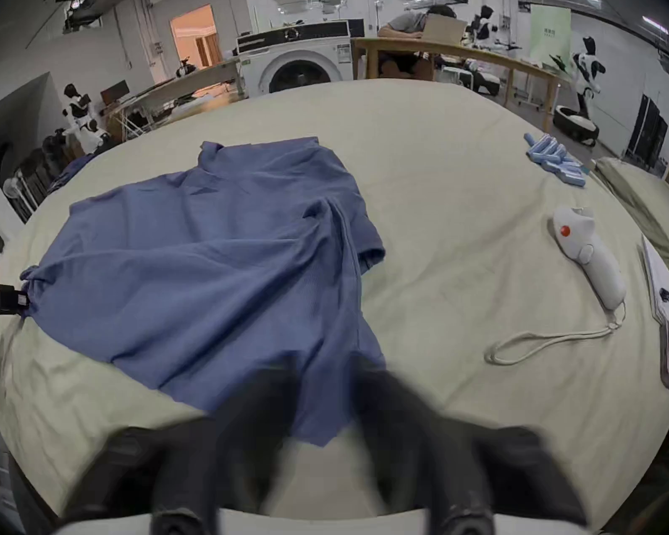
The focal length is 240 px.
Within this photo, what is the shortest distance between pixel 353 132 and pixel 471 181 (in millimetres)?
217

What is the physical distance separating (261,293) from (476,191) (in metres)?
0.260

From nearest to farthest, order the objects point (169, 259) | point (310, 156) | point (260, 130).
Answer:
point (169, 259) → point (310, 156) → point (260, 130)

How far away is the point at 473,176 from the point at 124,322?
395mm

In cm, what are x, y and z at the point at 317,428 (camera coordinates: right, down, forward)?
(-0.7, 7.8, 9.9)

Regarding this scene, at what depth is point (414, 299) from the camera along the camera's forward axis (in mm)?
171

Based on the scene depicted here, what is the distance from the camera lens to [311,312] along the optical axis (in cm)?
13.1

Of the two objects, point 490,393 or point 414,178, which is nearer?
point 490,393

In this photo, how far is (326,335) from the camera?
0.397 feet

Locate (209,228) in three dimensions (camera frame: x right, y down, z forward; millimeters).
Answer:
(-103, -31, 176)

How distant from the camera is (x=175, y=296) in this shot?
0.447 ft

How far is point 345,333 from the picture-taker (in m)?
0.119

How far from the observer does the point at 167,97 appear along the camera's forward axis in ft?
3.173

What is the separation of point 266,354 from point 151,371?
79 mm

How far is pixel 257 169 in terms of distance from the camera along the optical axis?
0.731ft

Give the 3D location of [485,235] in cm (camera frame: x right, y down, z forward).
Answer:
(14.7, -2.9, 20.3)

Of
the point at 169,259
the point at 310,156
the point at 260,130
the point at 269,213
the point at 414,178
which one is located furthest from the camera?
the point at 260,130

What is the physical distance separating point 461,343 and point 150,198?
34.2 cm

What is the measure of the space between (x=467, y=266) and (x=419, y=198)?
0.314 ft

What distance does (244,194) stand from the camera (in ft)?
0.662

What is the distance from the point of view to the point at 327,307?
0.133 m

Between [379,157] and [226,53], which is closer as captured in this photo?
[379,157]

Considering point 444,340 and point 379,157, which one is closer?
point 444,340
